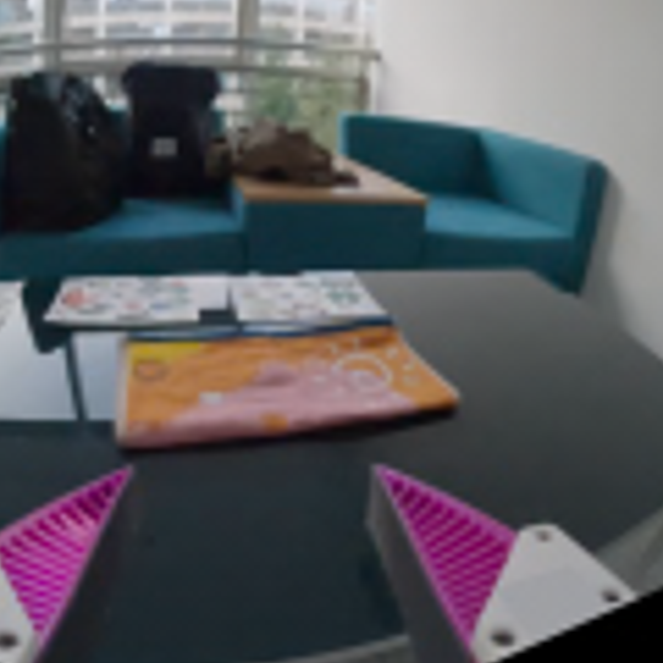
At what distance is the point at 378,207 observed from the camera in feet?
3.687

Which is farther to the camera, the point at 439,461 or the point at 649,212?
the point at 649,212

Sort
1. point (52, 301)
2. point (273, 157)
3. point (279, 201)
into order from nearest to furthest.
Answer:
1. point (52, 301)
2. point (279, 201)
3. point (273, 157)

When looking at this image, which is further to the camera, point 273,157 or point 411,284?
point 273,157

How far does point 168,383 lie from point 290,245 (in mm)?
680

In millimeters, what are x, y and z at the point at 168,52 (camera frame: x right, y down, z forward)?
(-960, -1736, 2522)

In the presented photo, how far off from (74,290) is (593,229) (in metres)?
1.476

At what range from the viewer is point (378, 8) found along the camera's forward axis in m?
2.593

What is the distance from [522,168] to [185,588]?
1.700 meters

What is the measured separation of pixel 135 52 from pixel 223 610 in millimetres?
3110

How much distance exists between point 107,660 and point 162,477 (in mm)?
173

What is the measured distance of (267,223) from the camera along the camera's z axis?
1.060 meters

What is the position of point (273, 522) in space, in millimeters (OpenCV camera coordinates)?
(-39, 147, 349)

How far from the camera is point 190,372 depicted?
1.625ft

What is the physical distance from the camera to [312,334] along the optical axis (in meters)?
0.605

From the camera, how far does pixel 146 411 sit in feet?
1.382

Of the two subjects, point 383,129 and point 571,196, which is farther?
point 383,129

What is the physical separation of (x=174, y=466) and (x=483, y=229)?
3.824 ft

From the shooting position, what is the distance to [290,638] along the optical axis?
0.262m

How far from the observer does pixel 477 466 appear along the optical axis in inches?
16.89

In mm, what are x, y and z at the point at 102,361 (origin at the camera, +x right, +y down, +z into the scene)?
(-254, 38, 499)

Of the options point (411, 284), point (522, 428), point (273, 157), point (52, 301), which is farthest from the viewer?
point (273, 157)

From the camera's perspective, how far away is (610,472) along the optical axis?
0.423m
